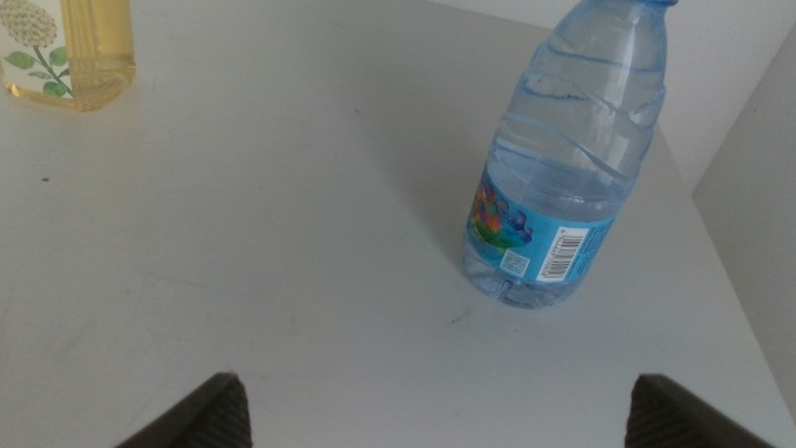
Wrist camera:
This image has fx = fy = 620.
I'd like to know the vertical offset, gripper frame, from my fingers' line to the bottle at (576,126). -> You need 3.0cm up.
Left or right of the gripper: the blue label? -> That's right.
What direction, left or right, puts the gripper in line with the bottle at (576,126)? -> Right, judging by the image.
